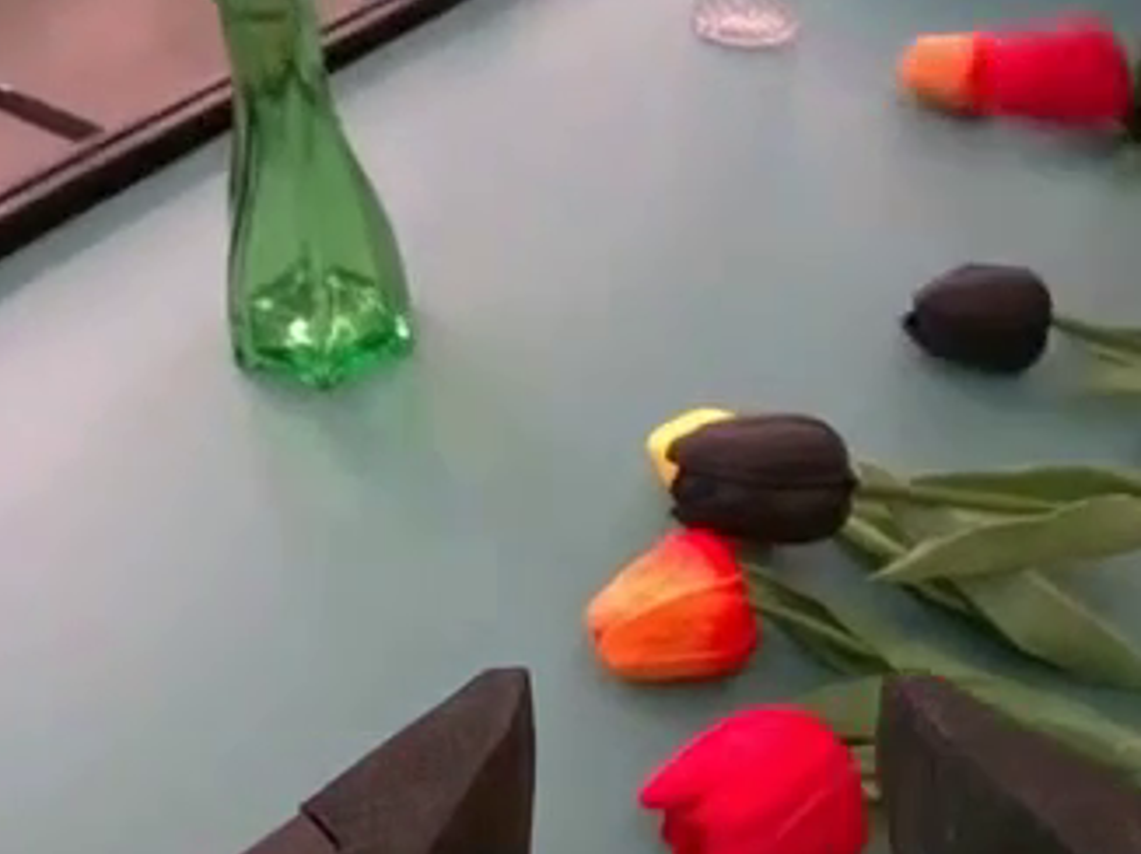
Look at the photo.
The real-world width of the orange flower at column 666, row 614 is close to 0.040 m.
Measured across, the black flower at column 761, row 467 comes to 0.032 m.
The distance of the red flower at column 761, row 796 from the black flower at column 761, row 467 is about 0.082 m.
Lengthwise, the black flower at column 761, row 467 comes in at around 0.046 m.
